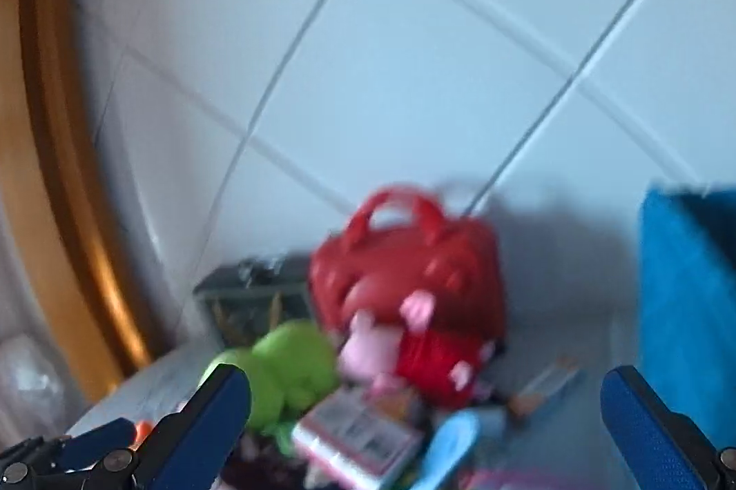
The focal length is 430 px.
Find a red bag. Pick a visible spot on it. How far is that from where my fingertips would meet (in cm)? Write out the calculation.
Where the fingertips would meet: at (430, 360), depth ≈ 12.9 cm
Red bag: at (366, 268), depth ≈ 62.0 cm
Forward = object depth - fingertip depth = 62.0 - 12.9 = 49.1 cm
Right of the fingertips ≈ -8.8 cm
Down from the fingertips ≈ 0.0 cm
Total distance = √(forward² + right² + down²) = √(49.1² + (-8.8)² + 0.0²) = 49.9 cm
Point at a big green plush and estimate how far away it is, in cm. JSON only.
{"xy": [290, 365], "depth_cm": 53.1}
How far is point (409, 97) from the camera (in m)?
0.67
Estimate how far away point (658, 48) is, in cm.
56.9
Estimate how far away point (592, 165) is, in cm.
66.4
